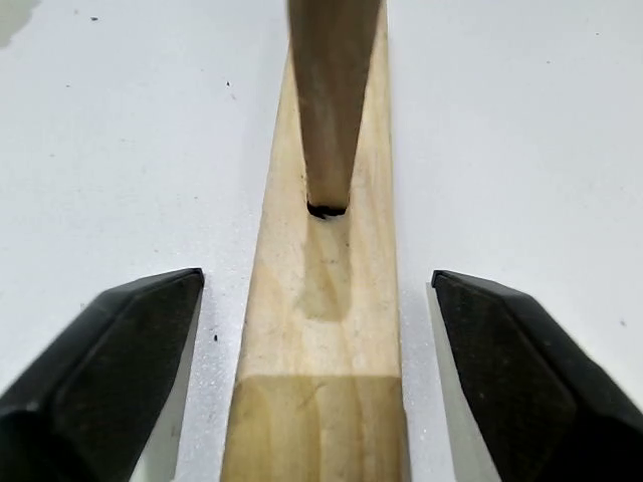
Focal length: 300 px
### How far away from the viewer does point column 210, row 354 sit?
8.8 cm.

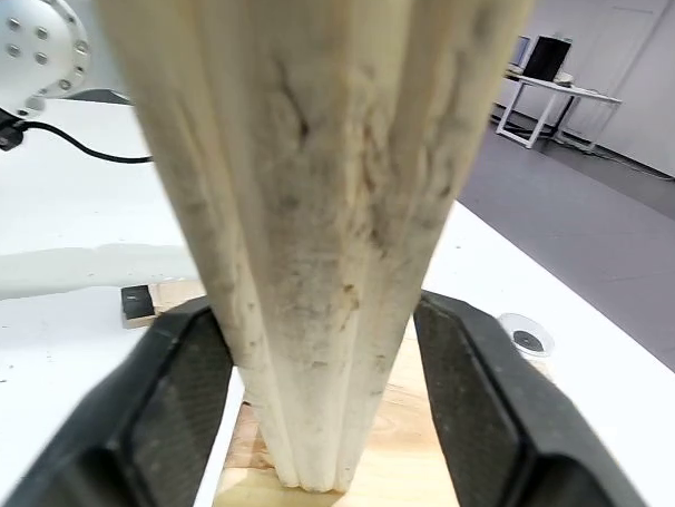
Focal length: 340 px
### How far away from the viewer does point column 16, row 87 sit?
21.0 cm.

